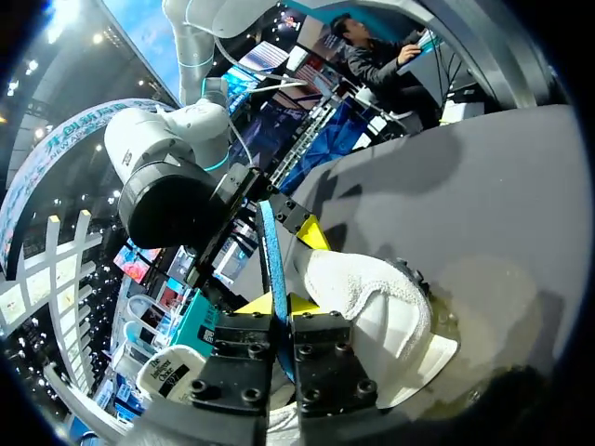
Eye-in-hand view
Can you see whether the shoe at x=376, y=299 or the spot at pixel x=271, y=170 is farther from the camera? the spot at pixel x=271, y=170
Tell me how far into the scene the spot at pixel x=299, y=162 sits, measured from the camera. 2.33 m
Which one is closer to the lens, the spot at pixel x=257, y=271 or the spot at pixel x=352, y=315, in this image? the spot at pixel x=352, y=315
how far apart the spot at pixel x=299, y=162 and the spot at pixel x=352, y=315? 2.37 m
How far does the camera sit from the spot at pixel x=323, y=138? 2.28 m
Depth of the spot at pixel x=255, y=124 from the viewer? 2.27 m
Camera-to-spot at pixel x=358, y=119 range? 2.18 m
